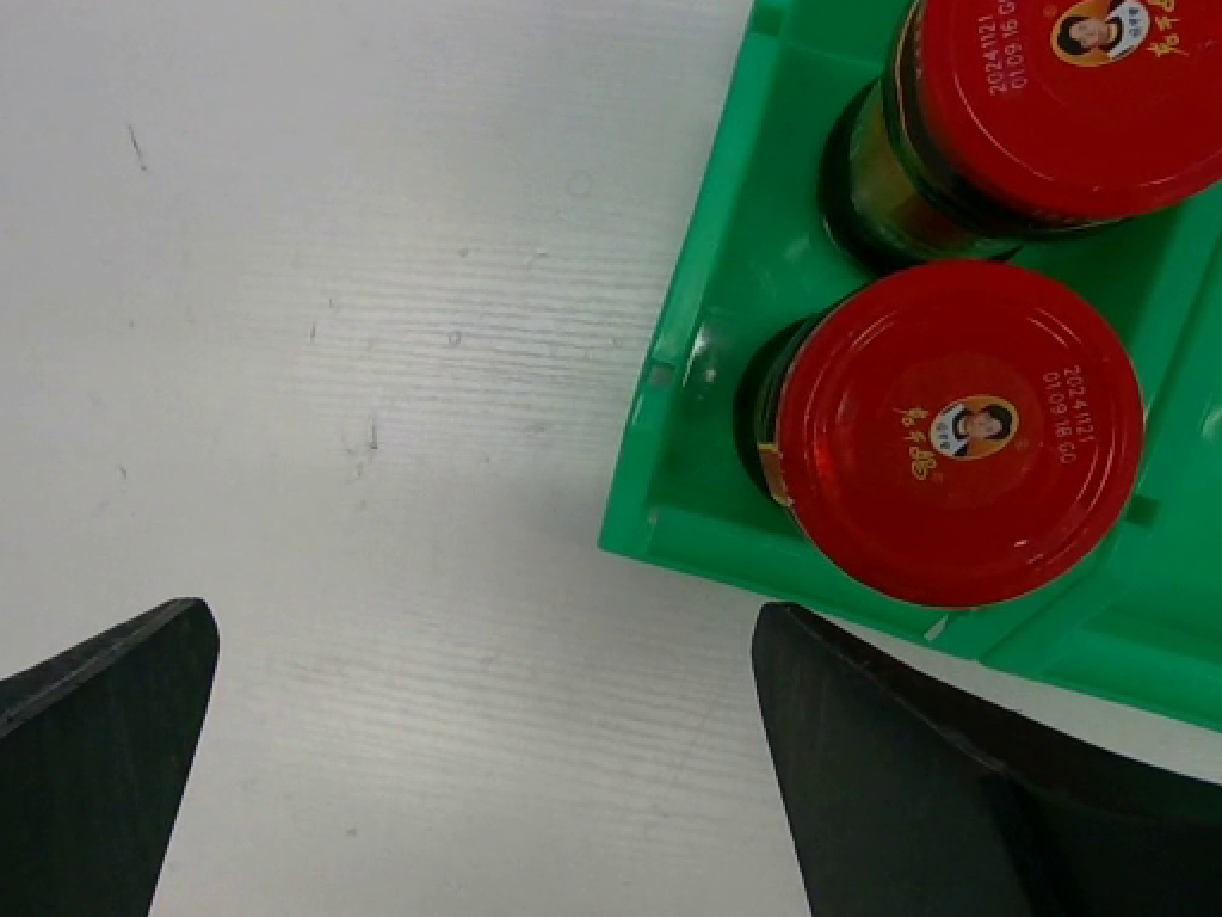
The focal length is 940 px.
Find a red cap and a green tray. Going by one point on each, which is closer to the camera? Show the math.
Red cap: at (960, 426), depth ≈ 17.3 cm
Green tray: at (1173, 624), depth ≈ 29.6 cm
Compare the depths: 17.3 < 29.6
Closer to the camera: red cap
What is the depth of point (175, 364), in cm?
33.6
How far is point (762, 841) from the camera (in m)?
0.326
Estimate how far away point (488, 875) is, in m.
0.342
